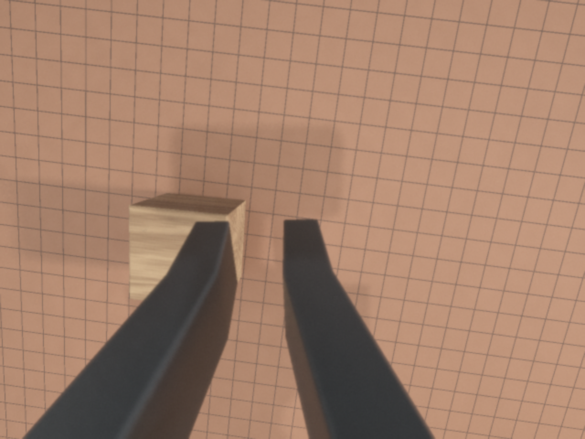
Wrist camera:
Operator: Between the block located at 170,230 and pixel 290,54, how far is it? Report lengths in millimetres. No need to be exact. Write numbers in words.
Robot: one hundred millimetres
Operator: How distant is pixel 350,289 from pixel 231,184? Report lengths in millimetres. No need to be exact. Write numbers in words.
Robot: eighty-five millimetres
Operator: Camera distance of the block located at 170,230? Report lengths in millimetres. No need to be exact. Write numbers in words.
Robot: one hundred fifty millimetres
